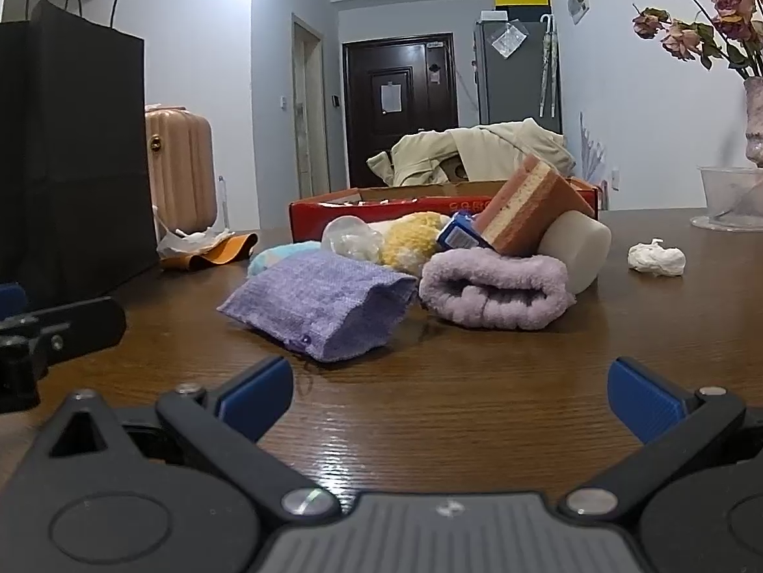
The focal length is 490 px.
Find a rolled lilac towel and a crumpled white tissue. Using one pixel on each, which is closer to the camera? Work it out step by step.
Rolled lilac towel: at (494, 288), depth ≈ 32.0 cm
Crumpled white tissue: at (656, 260), depth ≈ 40.3 cm
Depths: 32.0 < 40.3
Closer to the camera: rolled lilac towel
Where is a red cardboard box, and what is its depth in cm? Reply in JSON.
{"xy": [386, 206], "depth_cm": 49.8}
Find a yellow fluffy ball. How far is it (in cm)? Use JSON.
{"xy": [412, 239], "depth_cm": 39.4}
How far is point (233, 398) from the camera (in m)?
0.095
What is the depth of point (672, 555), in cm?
4.2
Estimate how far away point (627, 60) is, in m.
1.710
